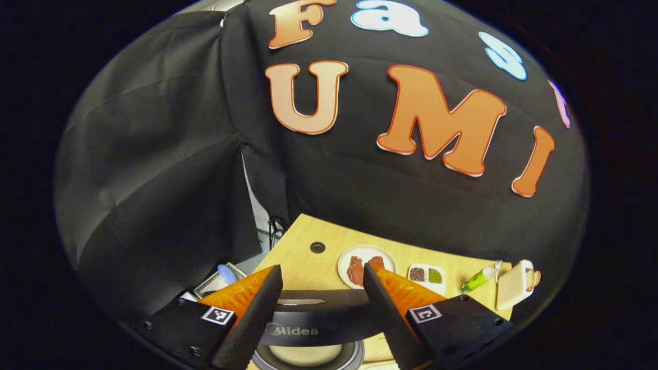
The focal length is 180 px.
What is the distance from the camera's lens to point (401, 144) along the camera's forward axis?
0.521 meters

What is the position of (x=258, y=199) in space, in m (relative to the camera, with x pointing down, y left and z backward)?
(0.106, 0.449, -1.073)

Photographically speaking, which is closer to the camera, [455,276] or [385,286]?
[385,286]

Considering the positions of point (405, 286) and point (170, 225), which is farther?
point (170, 225)

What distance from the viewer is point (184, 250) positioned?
2.021 ft

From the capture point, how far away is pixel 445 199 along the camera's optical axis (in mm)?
550

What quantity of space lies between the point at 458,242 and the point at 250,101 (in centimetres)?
117.6

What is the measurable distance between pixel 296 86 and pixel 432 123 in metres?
0.488

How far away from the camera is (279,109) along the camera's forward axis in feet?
2.110

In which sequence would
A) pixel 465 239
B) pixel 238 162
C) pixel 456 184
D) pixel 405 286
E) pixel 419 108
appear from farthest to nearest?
pixel 238 162
pixel 465 239
pixel 456 184
pixel 419 108
pixel 405 286

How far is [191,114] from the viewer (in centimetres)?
51.3

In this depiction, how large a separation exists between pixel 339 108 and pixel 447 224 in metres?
0.646

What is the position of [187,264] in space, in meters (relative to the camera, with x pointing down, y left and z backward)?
(0.488, 0.766, -0.649)

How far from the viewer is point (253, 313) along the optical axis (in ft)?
0.216

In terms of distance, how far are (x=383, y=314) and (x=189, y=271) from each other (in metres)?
1.131

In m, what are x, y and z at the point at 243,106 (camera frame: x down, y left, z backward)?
(-0.424, 0.394, -0.693)

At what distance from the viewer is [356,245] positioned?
64.0 centimetres

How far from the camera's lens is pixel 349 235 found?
691mm

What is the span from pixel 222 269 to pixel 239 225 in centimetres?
42.6

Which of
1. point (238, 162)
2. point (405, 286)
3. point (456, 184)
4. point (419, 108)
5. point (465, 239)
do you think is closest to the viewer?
point (405, 286)

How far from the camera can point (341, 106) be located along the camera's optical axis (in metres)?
0.540

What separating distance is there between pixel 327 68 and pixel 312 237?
0.698m

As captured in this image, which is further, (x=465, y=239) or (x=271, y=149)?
(x=271, y=149)
